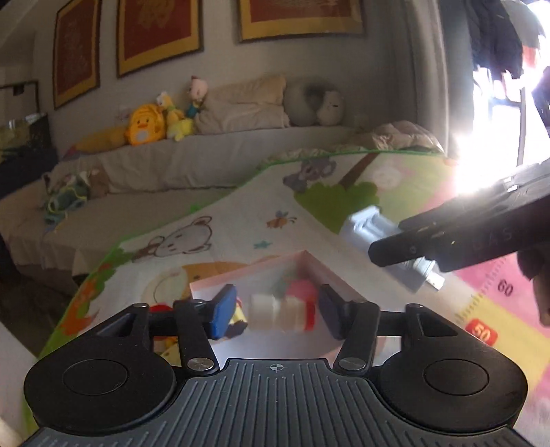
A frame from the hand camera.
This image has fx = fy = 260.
**Question:** Need to know how much deeper the open pink box at (248, 272) is than the surface at (430, 322). Say it as you would aloud.
**Answer:** thirty-one centimetres

**Question:** Is the surface at (283, 123) more remote from the camera than the surface at (121, 276)? (Y/N)
**Answer:** Y

**Question:** Tell me if the surface at (141, 50) is beyond 60 centimetres from the camera. (Y/N)
**Answer:** Y

**Question:** Check: the surface at (164, 95) nearer than 190 centimetres to camera? (Y/N)
**Answer:** Y

**Question:** Estimate depth: the surface at (341, 54). Say it as you would aloud.
**Answer:** one hundred eleven centimetres

